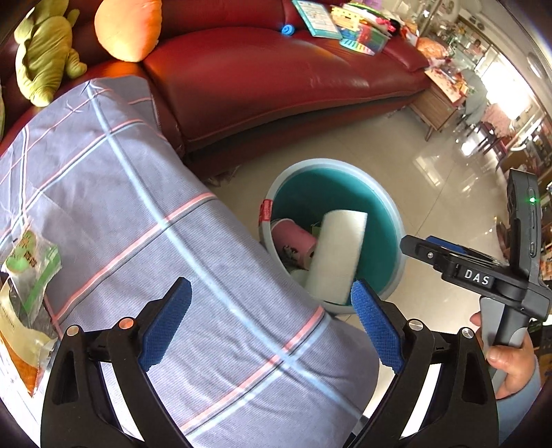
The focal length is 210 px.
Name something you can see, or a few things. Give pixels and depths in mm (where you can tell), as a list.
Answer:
- checked tablecloth (138, 214): 168 mm
- foam sheet (340, 255): 281 mm
- pink cup (293, 241): 345 mm
- wooden side table (438, 107)

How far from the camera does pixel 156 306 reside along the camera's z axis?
0.08 metres

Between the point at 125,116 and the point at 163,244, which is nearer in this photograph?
the point at 163,244

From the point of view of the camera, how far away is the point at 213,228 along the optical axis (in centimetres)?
17.9

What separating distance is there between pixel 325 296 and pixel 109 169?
1.018ft

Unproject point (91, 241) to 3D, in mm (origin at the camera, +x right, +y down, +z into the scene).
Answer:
(-167, 16, 147)

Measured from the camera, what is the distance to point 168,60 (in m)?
0.40

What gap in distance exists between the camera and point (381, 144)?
108.5 cm

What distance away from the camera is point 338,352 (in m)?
0.15

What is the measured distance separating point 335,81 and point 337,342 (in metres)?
0.69

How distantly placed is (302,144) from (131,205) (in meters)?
0.87

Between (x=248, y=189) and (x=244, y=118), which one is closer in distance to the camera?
(x=244, y=118)

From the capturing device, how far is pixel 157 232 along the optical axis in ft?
0.55

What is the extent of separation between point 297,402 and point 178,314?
132 mm

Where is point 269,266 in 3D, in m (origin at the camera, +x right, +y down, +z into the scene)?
(0.000, 0.036, 0.178)

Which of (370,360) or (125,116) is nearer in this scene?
(370,360)

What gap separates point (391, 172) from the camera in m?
1.00

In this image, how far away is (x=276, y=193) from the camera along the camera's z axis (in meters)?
0.28
